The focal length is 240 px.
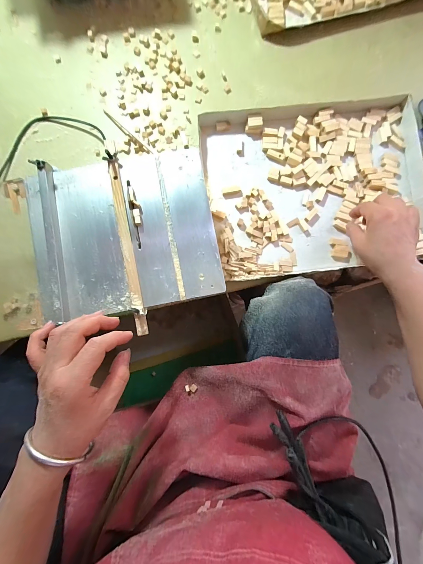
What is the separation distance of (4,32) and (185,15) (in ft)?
1.131

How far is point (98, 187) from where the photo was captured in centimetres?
36.5

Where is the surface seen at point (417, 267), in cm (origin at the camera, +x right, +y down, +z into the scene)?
(27.1, -1.8, 32.5)

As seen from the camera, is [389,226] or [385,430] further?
[385,430]

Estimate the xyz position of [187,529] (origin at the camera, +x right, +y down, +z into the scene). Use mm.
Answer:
(-23, 234, 228)

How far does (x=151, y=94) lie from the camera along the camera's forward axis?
47.4cm

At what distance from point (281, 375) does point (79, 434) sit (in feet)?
0.823

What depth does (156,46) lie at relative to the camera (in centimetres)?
47.9

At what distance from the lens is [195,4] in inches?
19.28

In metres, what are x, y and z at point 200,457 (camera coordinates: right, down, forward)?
(-0.015, 0.237, 0.326)

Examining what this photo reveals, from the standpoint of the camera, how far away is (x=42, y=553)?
25.6 cm

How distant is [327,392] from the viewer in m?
0.337

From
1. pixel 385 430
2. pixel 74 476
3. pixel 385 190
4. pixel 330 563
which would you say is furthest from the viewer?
pixel 385 430

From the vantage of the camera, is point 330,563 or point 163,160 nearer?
point 330,563

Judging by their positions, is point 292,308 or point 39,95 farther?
point 39,95

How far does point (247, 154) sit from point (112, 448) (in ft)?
1.839

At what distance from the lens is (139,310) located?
34.0cm

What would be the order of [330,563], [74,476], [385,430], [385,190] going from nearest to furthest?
[330,563]
[74,476]
[385,190]
[385,430]

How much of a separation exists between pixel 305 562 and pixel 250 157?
0.536 meters

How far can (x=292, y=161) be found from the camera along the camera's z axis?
18.01 inches

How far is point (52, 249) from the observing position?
13.26 inches

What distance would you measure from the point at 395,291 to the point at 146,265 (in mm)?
342

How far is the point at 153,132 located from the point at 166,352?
1.769ft
